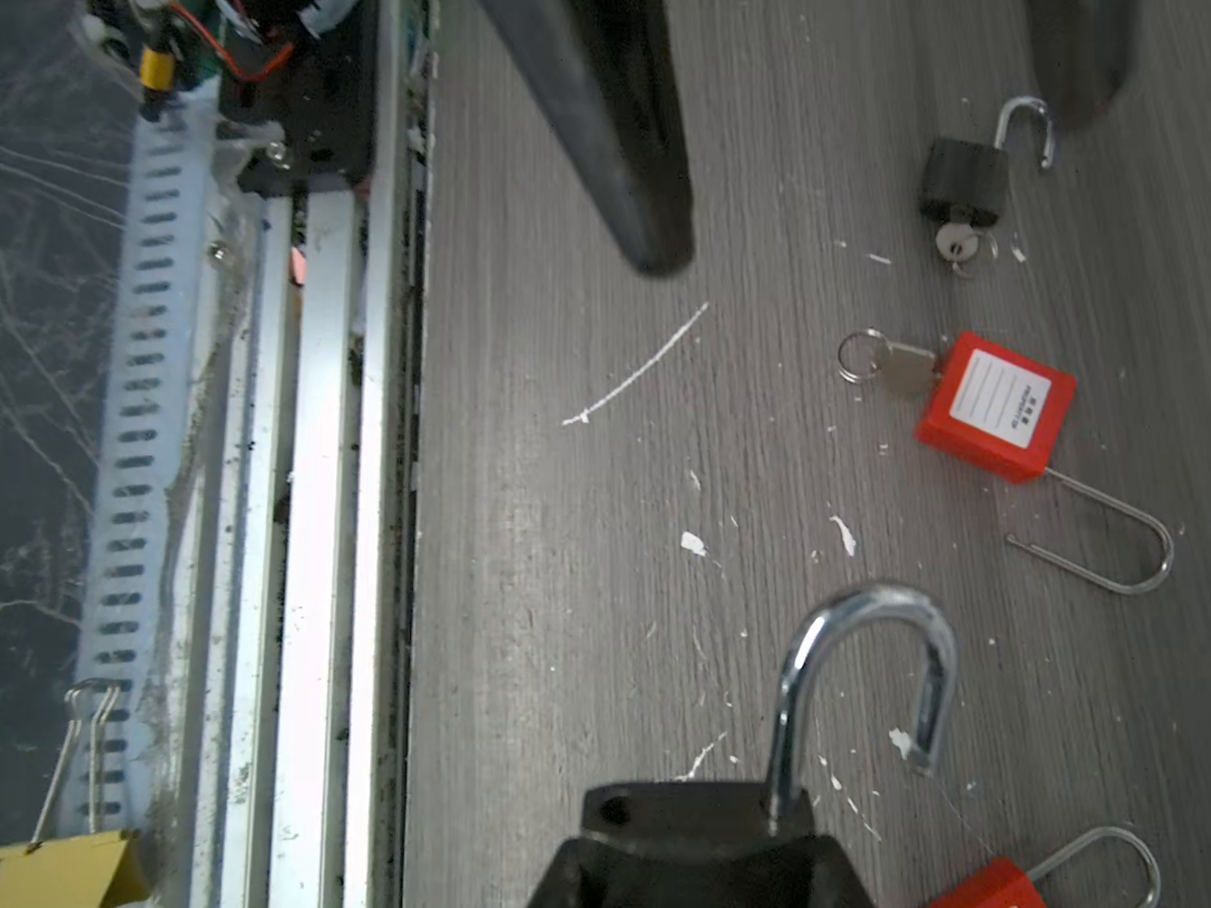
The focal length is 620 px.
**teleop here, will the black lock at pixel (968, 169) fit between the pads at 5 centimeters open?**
yes

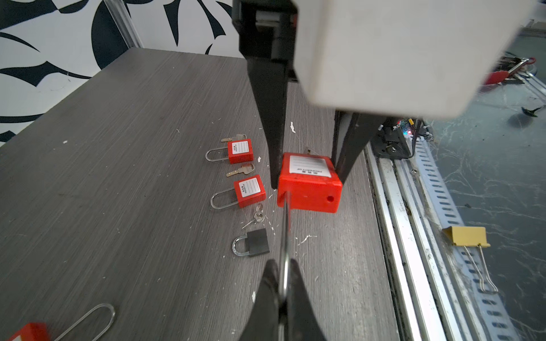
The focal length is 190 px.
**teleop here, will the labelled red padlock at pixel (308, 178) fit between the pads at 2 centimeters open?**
no

